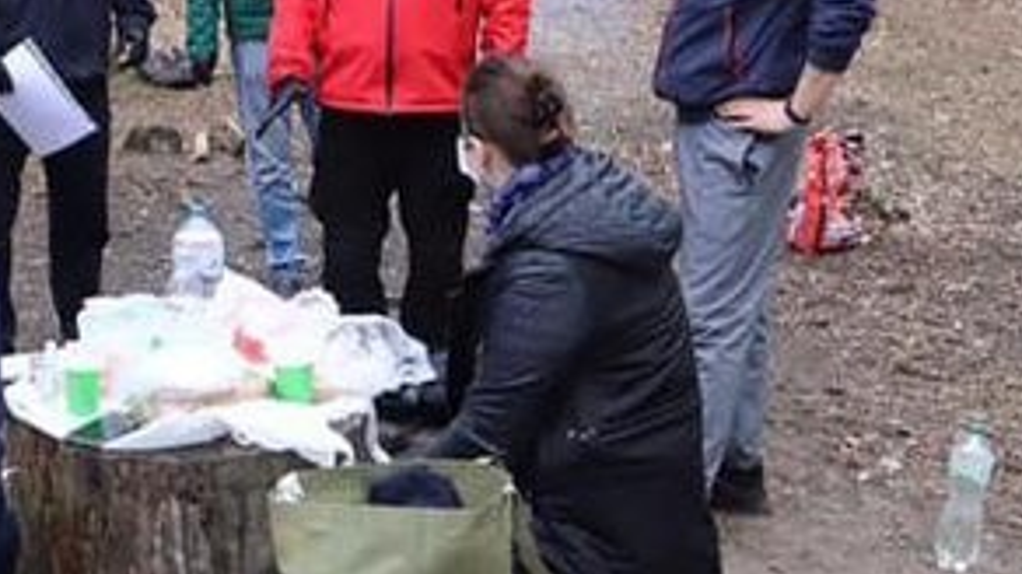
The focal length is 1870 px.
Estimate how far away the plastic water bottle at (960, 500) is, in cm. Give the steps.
Edge pixels: (976, 426), (953, 573)
Physical span ≈ 36.0 cm
Span in the image = √((976 − 953)² + (573 − 426)²) = 149 px
Depth = focal length × physical span ÷ span in the image = 1870 × 36.0 ÷ 149 = 451.8 cm
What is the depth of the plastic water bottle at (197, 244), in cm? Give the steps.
Edge pixels: (200, 202), (192, 298)
Physical span ≈ 23.4 cm
Span in the image = √((200 − 192)² + (298 − 202)²) = 96 px
Depth = focal length × physical span ÷ span in the image = 1870 × 23.4 ÷ 96 = 455.8 cm
